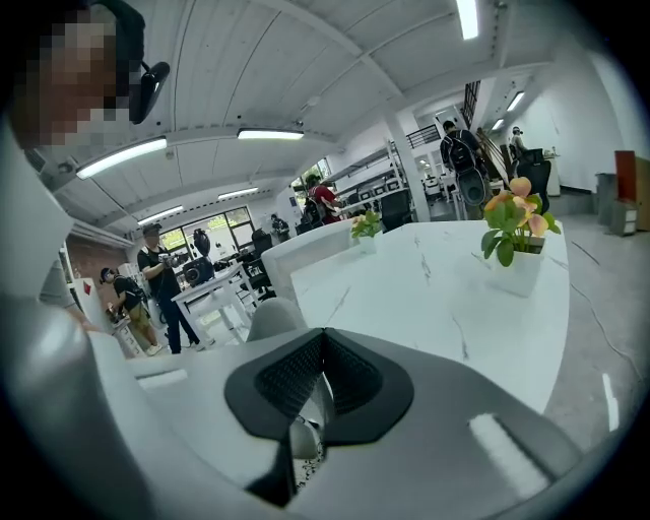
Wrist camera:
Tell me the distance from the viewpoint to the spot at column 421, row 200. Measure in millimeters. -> around 2722 mm
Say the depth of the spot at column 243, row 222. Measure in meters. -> around 4.568 m
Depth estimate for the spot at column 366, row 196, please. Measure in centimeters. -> around 319.3 cm
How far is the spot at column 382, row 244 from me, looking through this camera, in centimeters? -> around 59.1 cm
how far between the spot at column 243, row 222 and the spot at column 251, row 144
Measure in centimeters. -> around 264.5 cm
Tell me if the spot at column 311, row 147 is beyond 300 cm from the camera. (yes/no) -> yes
